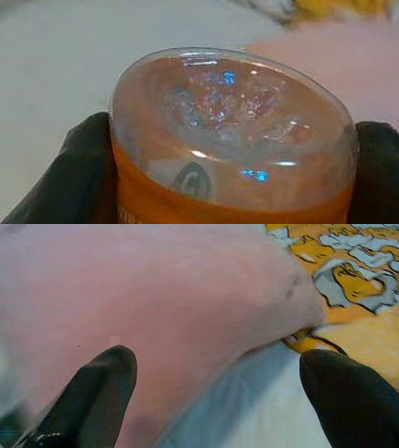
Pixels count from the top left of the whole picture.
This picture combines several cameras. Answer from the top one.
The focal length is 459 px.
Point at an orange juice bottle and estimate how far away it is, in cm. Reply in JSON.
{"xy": [224, 200], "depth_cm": 6.9}
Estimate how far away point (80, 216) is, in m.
0.063
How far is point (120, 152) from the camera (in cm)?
7.7
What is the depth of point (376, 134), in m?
0.083
